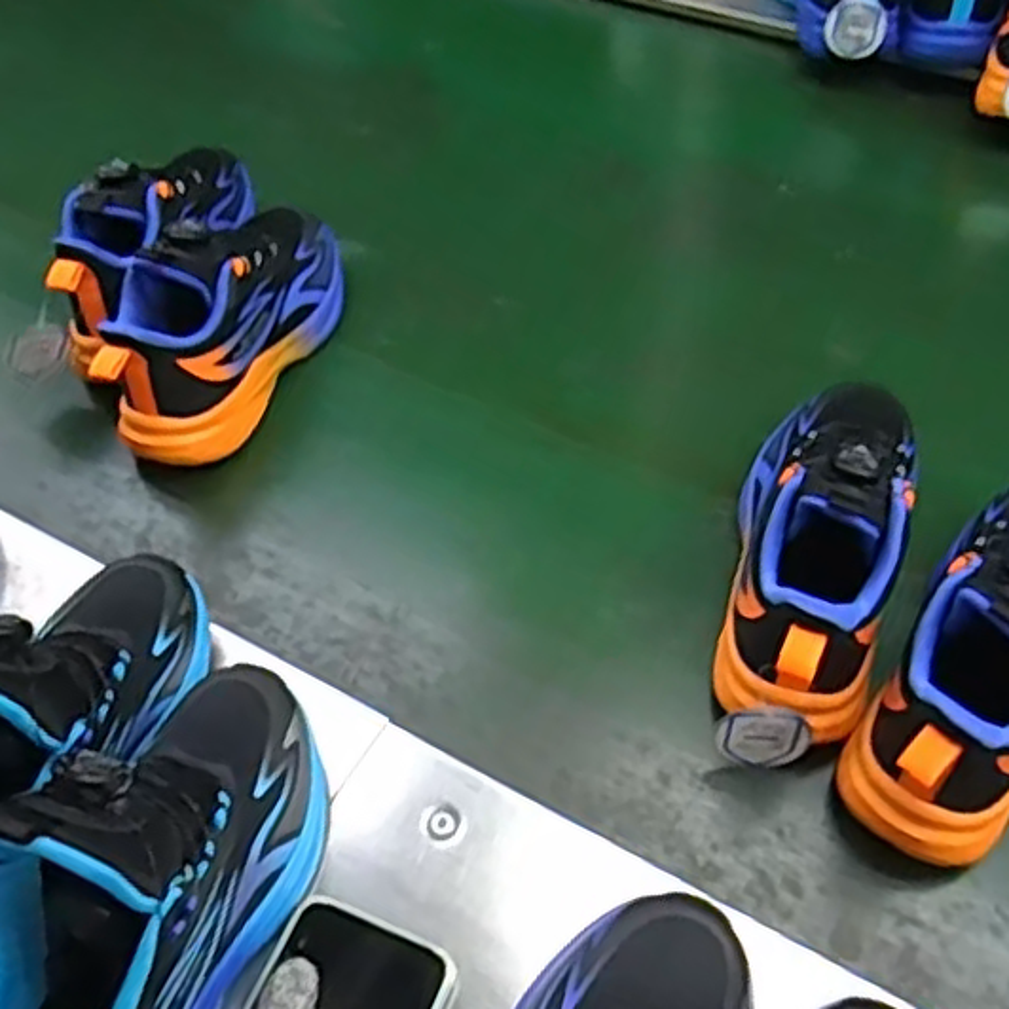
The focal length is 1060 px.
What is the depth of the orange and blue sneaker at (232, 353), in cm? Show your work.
Edges: (192, 229), (192, 468)
Physical span parallel to the image plane ≈ 15.8 cm
Span in the image = 468 - 229 = 239 px
Distance = focal length × physical span / span in the image = 1060 × 15.8 / 239 = 70.1 cm
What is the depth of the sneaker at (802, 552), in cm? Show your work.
Edges: (850, 383), (772, 767)
Physical span parallel to the image plane ≈ 21.1 cm
Span in the image = √((850 - 772)² + (767 - 383)²) = 392 px
Distance = focal length × physical span / span in the image = 1060 × 21.1 / 392 = 57.1 cm
